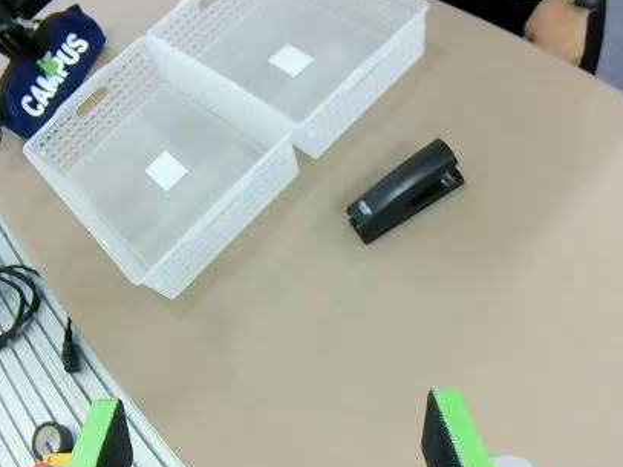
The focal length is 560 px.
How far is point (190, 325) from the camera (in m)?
0.550
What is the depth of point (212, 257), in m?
0.568
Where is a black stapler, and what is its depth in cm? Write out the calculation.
Location: (426, 176)
Edge pixels: (352, 226), (455, 157)
Apparent size = sqrt((455 - 352)^2 + (226 - 157)^2) = 124 px
Physical size: about 11.6 cm
Distance from the camera = focal length * physical size / apparent size = 560 * 11.6 / 124 = 52.4 cm
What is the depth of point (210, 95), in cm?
63.8
